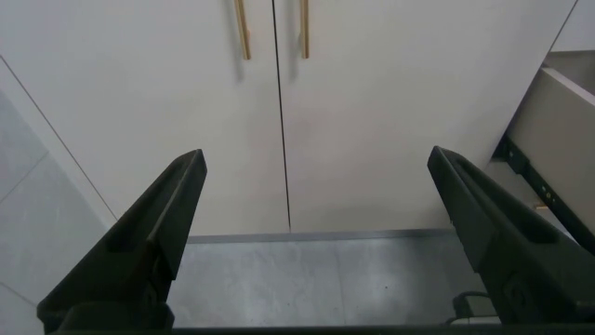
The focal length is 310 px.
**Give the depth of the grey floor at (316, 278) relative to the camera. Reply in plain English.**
Looks like 82.5cm.

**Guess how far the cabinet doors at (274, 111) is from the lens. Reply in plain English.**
I'd estimate 52.4cm.

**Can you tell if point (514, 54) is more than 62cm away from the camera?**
No

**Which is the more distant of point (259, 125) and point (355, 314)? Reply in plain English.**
Looks like point (355, 314).

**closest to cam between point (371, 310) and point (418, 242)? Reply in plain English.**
Going with point (371, 310).

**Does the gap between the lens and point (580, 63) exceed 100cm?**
No

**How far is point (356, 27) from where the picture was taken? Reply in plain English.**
I'd say 42.9cm.

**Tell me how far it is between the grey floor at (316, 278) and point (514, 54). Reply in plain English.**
The distance is about 66.1cm.

